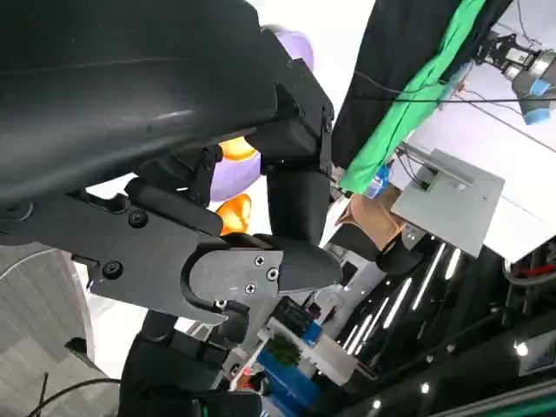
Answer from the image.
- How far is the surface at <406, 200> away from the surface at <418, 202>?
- roughly 4.8cm
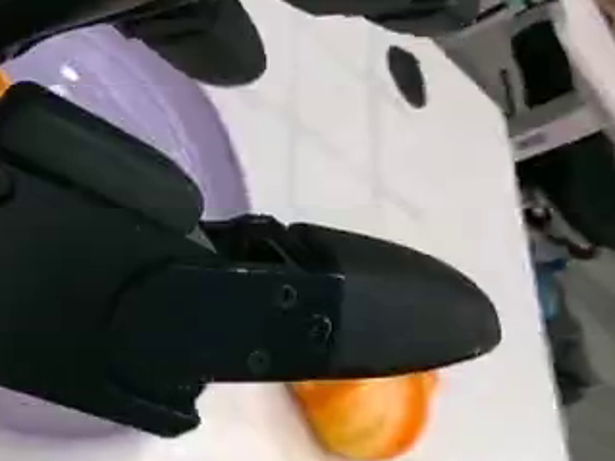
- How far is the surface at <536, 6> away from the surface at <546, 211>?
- roughly 78.7cm
